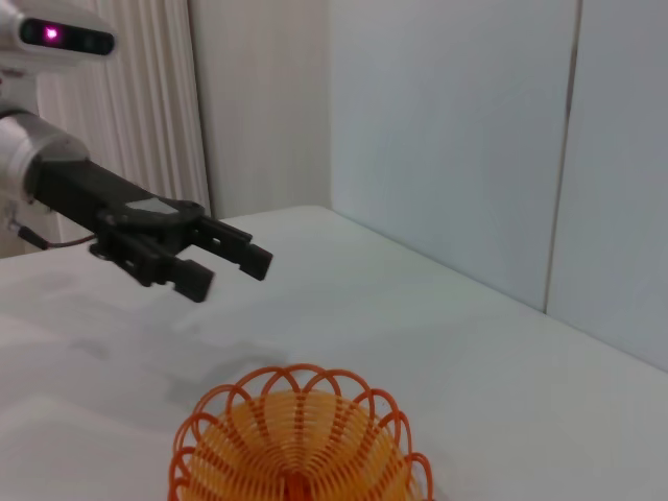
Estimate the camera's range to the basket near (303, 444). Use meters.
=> 0.37m
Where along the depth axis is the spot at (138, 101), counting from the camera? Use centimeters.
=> 163cm
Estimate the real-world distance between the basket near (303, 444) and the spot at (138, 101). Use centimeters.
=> 144cm
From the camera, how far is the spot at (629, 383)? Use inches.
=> 17in
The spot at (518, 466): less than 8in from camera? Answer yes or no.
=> No
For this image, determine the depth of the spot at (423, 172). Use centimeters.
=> 67cm
